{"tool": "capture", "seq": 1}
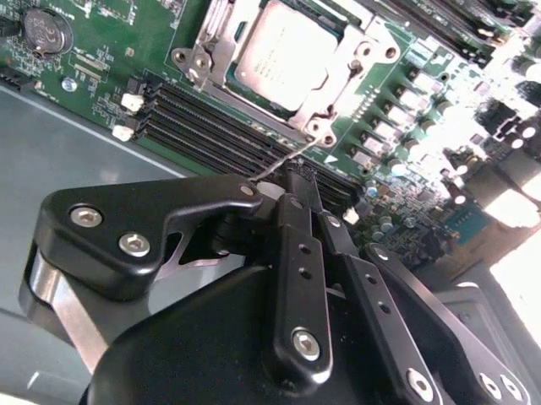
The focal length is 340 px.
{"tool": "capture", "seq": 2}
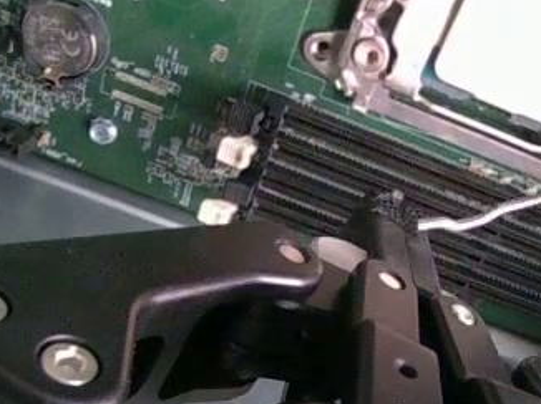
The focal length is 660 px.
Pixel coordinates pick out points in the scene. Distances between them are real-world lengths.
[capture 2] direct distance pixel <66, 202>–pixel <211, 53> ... 2.4 inches.
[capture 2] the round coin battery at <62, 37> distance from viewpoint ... 7.3 inches.
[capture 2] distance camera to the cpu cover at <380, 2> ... 6.5 inches.
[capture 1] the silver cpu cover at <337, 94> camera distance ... 7.0 inches.
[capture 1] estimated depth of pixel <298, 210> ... 4.6 inches.
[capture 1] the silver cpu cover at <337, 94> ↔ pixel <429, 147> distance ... 2.6 inches.
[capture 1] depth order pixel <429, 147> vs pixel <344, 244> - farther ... Pixel <429, 147>.
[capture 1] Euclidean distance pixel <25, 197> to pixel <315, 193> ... 5.0 inches.
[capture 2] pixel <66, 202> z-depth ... 7.9 inches.
